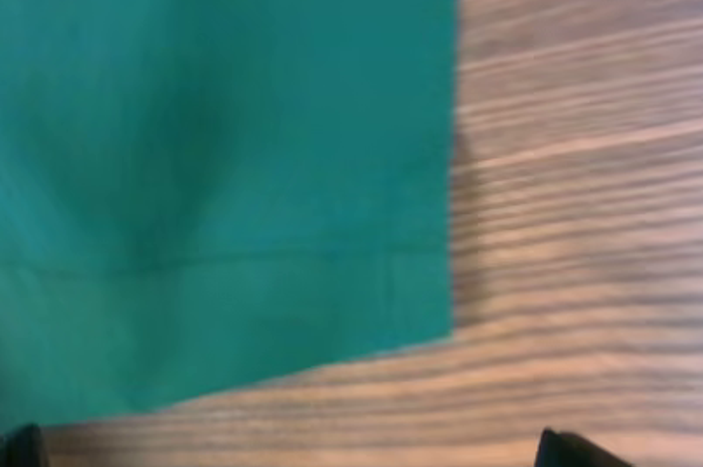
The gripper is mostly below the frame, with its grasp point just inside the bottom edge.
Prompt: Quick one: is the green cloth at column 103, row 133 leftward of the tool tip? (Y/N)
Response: Y.

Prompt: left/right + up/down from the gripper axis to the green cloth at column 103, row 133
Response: Left 7.9 centimetres; up 2.1 centimetres.

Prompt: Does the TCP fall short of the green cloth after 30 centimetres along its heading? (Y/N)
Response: N.

